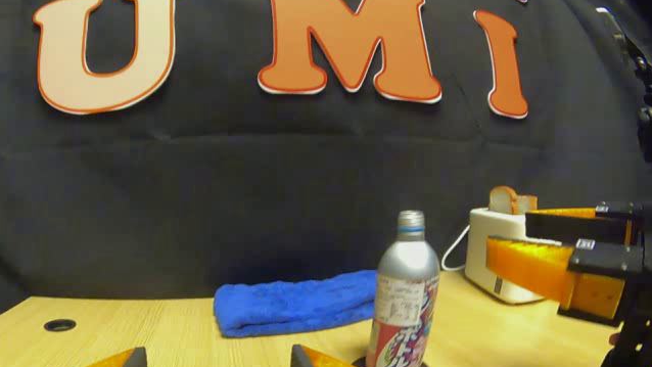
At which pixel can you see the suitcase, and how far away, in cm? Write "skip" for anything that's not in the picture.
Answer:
skip
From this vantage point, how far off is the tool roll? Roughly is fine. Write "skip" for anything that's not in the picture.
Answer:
skip
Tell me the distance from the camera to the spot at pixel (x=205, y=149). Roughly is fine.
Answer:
52 cm
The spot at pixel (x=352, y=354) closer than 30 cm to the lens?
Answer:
no
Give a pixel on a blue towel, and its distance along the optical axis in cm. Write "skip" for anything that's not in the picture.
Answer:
(x=293, y=304), 49 cm
